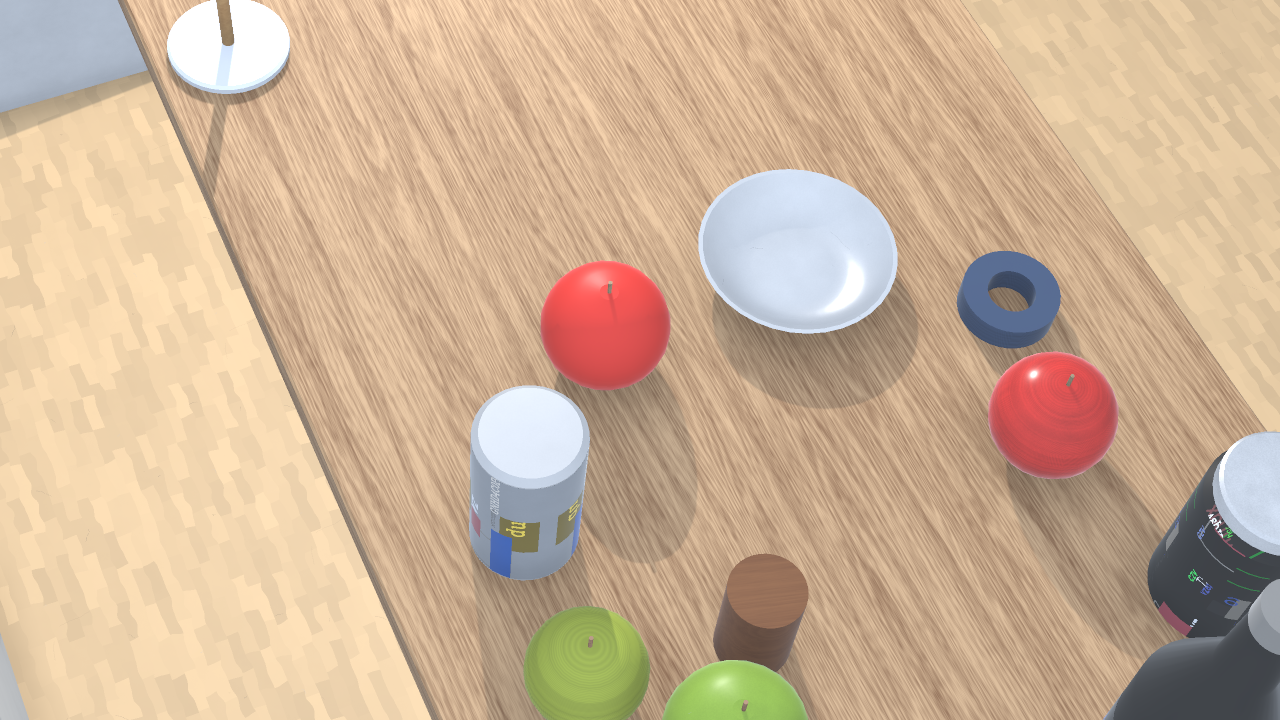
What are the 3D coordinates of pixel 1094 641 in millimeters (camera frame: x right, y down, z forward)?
(272, 169, 1194)

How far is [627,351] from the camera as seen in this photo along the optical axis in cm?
120.8

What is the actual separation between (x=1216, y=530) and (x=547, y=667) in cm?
38.0

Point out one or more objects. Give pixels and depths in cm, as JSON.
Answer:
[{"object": "bowl", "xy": [797, 251], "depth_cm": 132.6}]

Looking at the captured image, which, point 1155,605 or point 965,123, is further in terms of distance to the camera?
point 965,123

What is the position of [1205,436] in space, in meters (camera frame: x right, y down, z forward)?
(0.363, 0.049, 1.278)

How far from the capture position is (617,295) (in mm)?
1210

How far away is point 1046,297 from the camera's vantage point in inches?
51.31

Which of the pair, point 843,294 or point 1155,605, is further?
point 843,294

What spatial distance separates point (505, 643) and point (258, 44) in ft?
1.57

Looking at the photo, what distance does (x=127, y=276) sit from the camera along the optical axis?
238.9 centimetres

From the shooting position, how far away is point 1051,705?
117.0cm

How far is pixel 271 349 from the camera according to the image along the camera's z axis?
1283 millimetres

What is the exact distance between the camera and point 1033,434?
120.1cm

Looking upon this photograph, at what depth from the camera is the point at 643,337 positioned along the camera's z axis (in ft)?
3.97

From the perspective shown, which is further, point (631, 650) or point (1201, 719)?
point (631, 650)

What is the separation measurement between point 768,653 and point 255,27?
58.2 cm

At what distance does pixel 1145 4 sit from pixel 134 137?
4.515 feet
